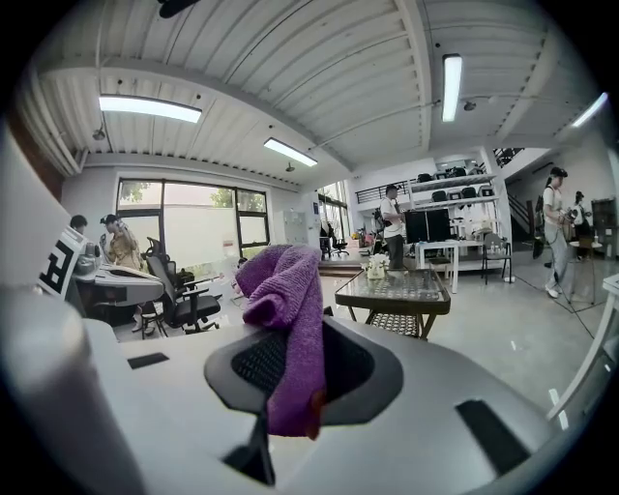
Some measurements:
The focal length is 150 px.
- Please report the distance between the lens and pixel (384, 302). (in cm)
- 68.8 centimeters
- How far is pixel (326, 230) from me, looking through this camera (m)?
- 5.835 meters
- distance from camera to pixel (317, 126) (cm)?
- 212.5 centimeters
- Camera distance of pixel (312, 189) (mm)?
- 4643 millimeters
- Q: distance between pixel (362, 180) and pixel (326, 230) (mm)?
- 2696 millimeters
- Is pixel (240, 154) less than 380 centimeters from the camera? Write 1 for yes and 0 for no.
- 1
